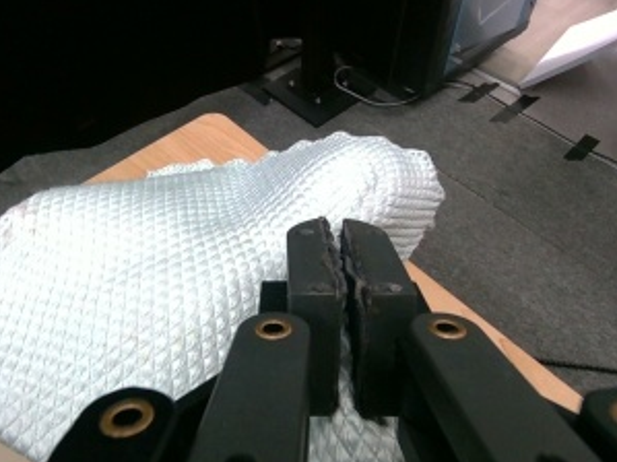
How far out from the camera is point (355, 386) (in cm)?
8.1

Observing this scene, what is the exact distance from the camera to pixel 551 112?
1.520m

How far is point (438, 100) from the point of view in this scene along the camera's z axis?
157.4cm

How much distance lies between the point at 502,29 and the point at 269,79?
0.857 metres

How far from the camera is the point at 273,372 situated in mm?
61

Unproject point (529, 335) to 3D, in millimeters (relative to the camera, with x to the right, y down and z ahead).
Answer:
(525, 248, 1074)

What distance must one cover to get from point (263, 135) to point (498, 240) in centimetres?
79.8

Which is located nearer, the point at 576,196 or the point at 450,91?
the point at 576,196

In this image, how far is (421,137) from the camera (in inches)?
57.86

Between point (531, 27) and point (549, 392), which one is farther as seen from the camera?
point (531, 27)

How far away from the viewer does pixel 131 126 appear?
4.342ft

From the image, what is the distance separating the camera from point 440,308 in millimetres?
417

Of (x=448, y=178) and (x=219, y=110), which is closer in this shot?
(x=448, y=178)

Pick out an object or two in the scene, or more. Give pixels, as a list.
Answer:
- cloth [170,287]

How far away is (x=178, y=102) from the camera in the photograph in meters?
1.373

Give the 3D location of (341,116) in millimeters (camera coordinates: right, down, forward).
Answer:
(112, -391, 1538)

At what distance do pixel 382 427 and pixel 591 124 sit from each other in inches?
67.35

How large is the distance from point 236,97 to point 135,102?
42.7 centimetres
